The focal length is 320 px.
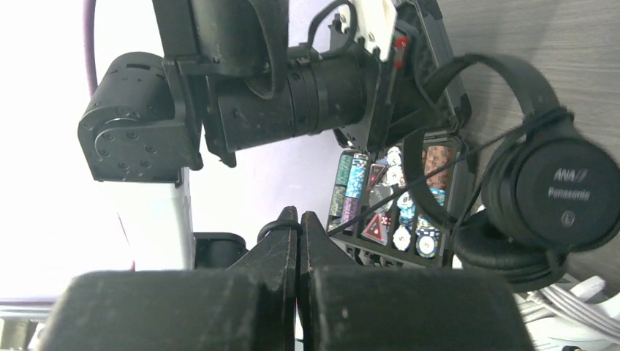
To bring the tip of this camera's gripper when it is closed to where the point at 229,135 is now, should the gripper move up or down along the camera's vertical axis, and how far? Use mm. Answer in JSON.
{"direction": "up", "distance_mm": 46}

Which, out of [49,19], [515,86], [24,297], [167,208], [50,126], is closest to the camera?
[515,86]

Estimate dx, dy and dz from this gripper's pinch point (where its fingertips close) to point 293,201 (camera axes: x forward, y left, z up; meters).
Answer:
(0.701, 0.031, -0.041)

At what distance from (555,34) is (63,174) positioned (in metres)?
0.88

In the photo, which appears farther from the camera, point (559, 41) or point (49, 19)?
point (49, 19)

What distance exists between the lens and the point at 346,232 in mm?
674

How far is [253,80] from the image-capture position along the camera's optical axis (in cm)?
19.5

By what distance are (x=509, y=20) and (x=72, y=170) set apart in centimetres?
84.4

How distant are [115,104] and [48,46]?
1.815ft

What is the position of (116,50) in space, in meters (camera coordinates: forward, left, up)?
(0.589, 0.356, 0.242)

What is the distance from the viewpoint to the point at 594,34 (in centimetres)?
39.5

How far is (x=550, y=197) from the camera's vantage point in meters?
0.18

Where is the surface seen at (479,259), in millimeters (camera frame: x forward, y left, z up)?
(212, -117, -54)

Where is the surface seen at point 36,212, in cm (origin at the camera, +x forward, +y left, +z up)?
(63.6, 54.8, -6.7)

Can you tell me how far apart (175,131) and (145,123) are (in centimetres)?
1.7

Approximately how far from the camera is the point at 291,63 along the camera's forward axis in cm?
21.0

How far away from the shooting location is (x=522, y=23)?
48.1cm

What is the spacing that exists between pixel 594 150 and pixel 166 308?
0.23 metres

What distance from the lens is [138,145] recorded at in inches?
7.68

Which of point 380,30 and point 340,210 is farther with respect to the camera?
point 340,210

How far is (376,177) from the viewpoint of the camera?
2.028ft

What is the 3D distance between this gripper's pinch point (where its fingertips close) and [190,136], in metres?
0.10

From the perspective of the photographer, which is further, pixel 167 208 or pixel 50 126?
pixel 50 126

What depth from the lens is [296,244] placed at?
0.10m

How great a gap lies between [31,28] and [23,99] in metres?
0.13

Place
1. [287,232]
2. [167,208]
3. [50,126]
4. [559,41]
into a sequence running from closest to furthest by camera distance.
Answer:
[287,232]
[167,208]
[559,41]
[50,126]

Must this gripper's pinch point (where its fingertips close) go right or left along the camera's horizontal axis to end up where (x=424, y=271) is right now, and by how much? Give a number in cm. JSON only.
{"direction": "right", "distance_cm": 1.6}
